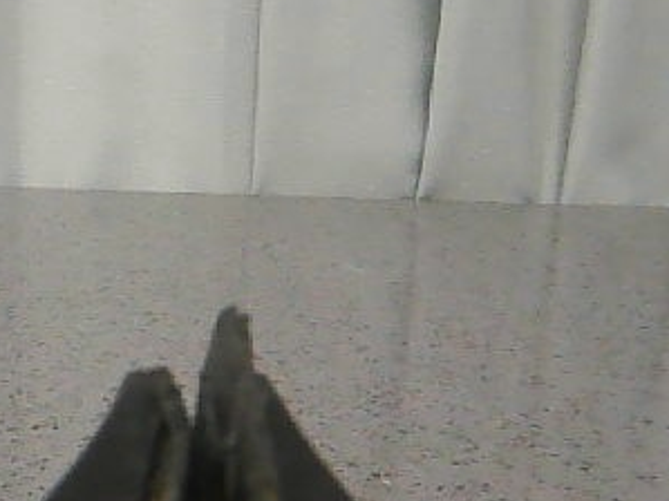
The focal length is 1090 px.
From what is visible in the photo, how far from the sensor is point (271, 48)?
73.7 cm

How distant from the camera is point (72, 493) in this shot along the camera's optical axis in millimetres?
89

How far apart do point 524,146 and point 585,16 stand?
0.096 m

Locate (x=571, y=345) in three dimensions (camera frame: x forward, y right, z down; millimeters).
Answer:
(527, 108, 43)

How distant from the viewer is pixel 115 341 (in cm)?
48.6

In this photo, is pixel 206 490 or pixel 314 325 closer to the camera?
pixel 206 490

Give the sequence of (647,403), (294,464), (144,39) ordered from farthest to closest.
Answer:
1. (144,39)
2. (647,403)
3. (294,464)

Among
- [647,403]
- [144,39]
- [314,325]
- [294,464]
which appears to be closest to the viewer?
[294,464]

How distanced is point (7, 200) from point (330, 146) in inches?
8.83

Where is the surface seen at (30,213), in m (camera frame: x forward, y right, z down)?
(0.681, -0.193, -0.023)

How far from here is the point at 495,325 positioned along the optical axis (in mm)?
544

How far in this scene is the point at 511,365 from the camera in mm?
496

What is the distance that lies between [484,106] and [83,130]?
277 mm

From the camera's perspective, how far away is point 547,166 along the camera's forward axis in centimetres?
79.7

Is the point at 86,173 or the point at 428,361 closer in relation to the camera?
the point at 428,361

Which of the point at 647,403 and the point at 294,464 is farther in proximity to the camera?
the point at 647,403

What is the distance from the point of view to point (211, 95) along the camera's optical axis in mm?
743

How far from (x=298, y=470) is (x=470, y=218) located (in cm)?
66.1

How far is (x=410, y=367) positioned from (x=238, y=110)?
318mm

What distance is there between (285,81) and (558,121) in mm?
195

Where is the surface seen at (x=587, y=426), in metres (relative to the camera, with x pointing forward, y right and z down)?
(0.440, 0.096, 0.067)

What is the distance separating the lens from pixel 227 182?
765 millimetres

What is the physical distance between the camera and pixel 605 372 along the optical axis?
0.496 metres
